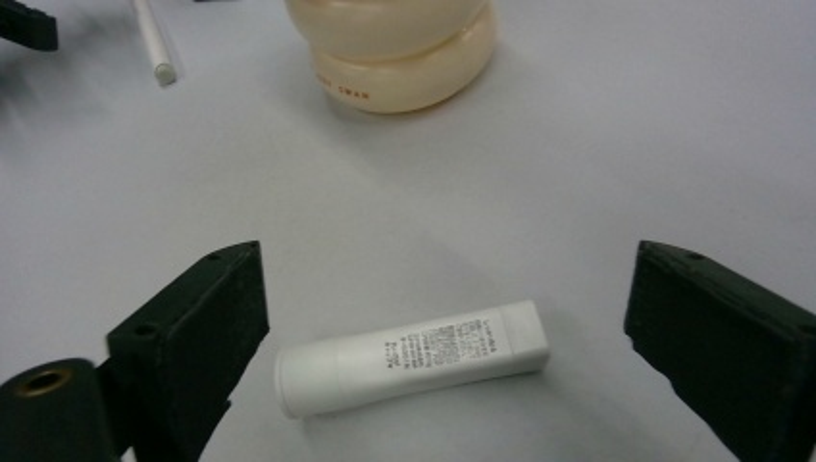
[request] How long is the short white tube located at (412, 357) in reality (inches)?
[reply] Around 3.5 inches long.
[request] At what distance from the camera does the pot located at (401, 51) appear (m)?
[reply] Estimated at 0.185 metres.
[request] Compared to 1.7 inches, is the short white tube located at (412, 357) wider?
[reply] no
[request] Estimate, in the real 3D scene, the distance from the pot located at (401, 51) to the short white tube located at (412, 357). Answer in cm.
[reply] Around 13.1 centimetres, point to point.
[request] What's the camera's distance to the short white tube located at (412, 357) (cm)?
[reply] It's roughly 13.6 centimetres from the lens.
